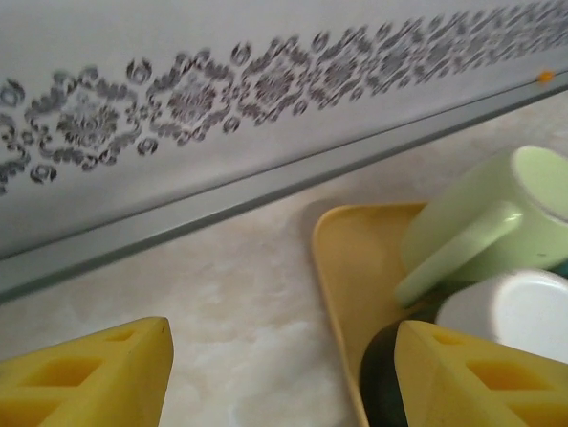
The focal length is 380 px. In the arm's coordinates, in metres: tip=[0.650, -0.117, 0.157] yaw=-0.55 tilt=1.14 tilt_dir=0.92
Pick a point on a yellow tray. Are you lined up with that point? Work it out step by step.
Yellow tray: at (357, 237)
Spot straight below the gripper: (226, 420)
Gap right in the picture ~ 0.083 m
Gap up in the picture ~ 0.119 m
Picture right, in the arm's axes = (cos(yaw), sin(yaw)) = (cos(-0.55), sin(-0.55)) = (0.853, -0.523)
Picture up, in the arm's axes = (-sin(yaw), cos(yaw)) = (0.523, 0.853)
Move = gap right * picture right + gap up * picture up = 0.083 * (0.853, -0.523) + 0.119 * (0.523, 0.853) = (0.133, 0.058) m
Goal = tip + move = (0.650, -0.117) + (0.133, 0.058) = (0.783, -0.059) m
Distance to move = sqrt(0.133**2 + 0.058**2) = 0.145 m
Lined up (within 0.02 m)? 0.145 >= 0.02, so no
